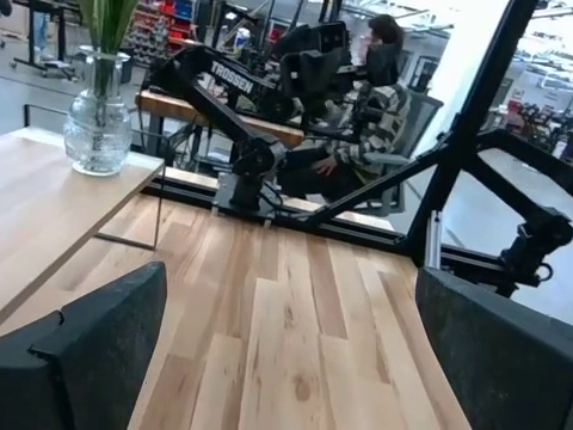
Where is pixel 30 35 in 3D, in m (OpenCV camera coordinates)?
(-3.048, -2.140, 4.395)

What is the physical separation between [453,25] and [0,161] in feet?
16.17

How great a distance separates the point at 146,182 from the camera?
47.1 centimetres

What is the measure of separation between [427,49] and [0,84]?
185.83 inches

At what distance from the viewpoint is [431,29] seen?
4.48 m

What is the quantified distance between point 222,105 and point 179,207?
0.22 m

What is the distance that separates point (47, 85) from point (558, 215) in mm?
4893

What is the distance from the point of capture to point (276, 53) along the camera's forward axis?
663 mm

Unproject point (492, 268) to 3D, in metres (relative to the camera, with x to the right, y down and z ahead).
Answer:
(0.434, 0.113, 0.840)

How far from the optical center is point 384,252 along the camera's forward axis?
0.81 meters

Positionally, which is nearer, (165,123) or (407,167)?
(407,167)

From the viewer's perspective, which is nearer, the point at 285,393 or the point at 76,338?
the point at 76,338

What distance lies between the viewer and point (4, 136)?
0.47 meters

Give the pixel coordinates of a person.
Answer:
[374,96]

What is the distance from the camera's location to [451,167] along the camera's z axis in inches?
29.50

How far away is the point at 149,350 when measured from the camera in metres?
0.09

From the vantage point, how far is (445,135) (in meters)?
0.74

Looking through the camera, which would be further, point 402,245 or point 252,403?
point 402,245
